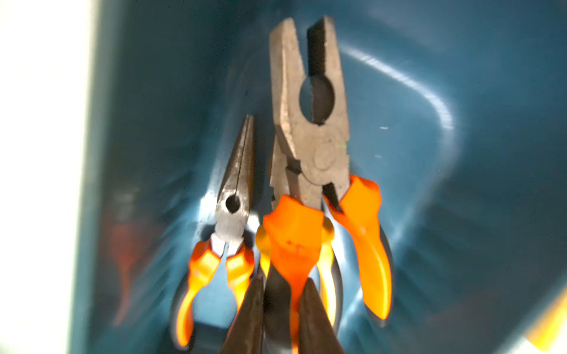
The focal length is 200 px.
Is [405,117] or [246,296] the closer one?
[246,296]

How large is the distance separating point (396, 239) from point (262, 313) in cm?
11.1

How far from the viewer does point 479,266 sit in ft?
0.314

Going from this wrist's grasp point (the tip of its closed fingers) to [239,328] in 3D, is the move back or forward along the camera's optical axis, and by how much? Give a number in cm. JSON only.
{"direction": "back", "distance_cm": 3.5}

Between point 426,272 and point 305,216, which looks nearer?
point 305,216

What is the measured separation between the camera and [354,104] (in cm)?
11.0

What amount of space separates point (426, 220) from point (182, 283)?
158 mm

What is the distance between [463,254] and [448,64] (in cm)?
8.9

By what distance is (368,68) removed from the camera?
0.344ft

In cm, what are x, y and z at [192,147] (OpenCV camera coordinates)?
(-4.5, -1.3, 9.8)

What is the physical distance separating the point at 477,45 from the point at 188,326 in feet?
0.688

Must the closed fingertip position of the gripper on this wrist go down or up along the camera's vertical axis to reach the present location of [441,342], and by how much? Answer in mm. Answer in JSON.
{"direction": "down", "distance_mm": 30}

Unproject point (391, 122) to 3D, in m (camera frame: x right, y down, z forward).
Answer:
(0.063, -0.029, 0.115)

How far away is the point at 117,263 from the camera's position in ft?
0.228

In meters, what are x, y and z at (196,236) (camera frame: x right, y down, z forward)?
(-0.055, 0.036, 0.128)

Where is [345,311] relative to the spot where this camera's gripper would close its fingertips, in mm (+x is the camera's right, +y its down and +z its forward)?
(50, 50, 61)

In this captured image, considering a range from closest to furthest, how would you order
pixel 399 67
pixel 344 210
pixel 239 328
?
pixel 239 328, pixel 344 210, pixel 399 67

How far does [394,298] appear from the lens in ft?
0.432

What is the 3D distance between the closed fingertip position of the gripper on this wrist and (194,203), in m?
0.068

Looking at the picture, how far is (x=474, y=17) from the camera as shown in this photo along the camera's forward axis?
6.5 centimetres

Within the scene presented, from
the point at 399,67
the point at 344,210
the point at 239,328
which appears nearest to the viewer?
the point at 239,328

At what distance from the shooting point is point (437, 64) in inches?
3.70

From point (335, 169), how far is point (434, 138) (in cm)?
8.5

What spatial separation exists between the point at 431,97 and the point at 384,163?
0.041 metres

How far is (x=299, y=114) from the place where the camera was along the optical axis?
0.072 m

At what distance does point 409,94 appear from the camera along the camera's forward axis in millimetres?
110
